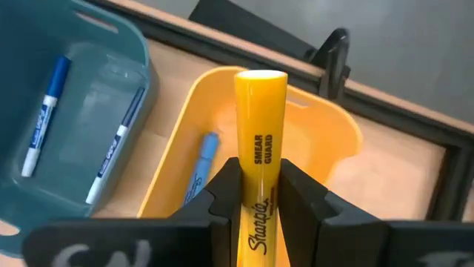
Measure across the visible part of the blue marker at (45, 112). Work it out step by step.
True size ≈ 13.5 cm
Endpoints: (24, 175), (65, 57)
Size in the image = √((65 − 24)² + (175 − 57)²) = 125 px
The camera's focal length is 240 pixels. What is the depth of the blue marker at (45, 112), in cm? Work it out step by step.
Depth = focal length × true size ÷ size in the image = 240 × 13.5 ÷ 125 = 25.9 cm
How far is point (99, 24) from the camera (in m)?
0.226
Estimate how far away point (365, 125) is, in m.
0.262
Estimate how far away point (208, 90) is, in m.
0.211
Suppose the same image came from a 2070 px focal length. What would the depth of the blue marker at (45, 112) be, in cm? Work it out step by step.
Depth = focal length × true size ÷ size in the image = 2070 × 13.5 ÷ 125 = 223.6 cm
